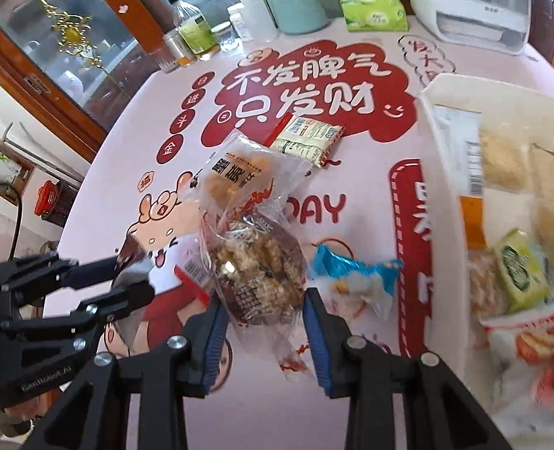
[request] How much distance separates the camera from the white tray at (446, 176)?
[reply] 134 millimeters.
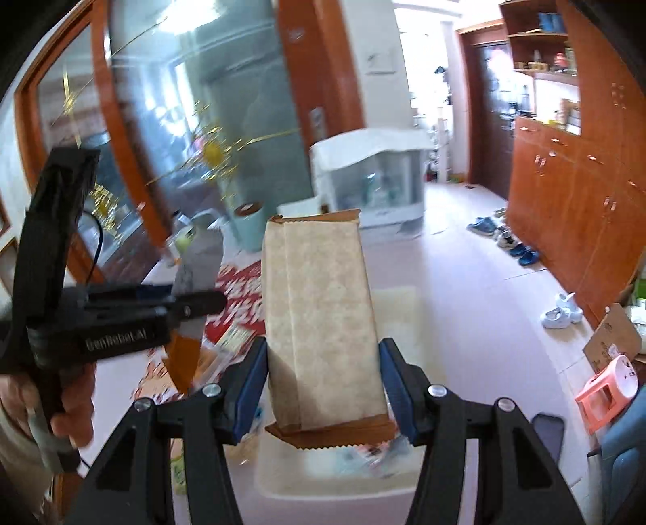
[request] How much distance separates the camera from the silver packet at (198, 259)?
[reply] 159 millimeters.
